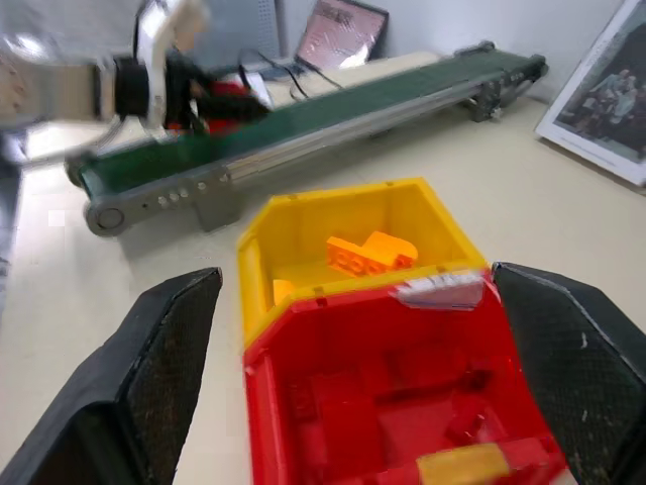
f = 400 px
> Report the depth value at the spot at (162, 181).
14.5 inches.
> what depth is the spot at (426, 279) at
10.1 inches.
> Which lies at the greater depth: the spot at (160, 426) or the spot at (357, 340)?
The spot at (357, 340).
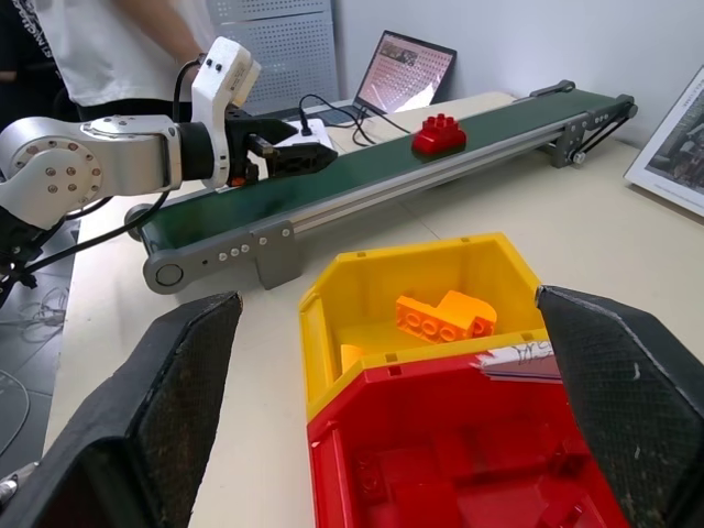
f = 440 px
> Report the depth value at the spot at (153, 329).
3.0 inches.
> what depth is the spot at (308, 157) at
15.3 inches.
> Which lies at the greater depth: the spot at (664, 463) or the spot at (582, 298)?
The spot at (582, 298).
